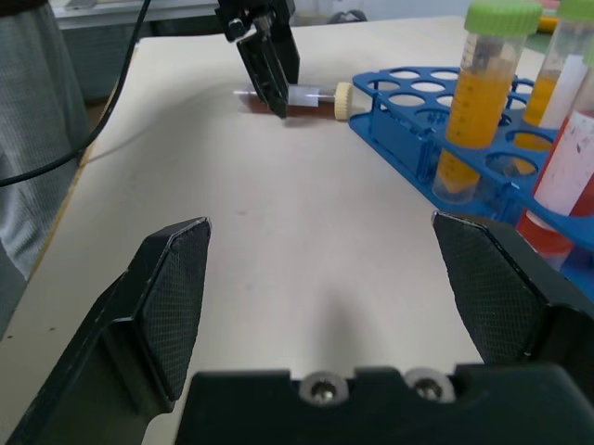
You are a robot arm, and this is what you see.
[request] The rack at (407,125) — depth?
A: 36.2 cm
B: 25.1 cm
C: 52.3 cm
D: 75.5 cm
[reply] B: 25.1 cm
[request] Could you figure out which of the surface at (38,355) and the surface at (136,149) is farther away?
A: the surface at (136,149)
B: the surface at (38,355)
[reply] A: the surface at (136,149)
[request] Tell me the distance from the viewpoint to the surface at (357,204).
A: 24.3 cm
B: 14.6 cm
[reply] A: 24.3 cm
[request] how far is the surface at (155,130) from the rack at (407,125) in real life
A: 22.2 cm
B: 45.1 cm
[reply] A: 22.2 cm
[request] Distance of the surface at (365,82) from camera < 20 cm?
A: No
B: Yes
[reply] A: No
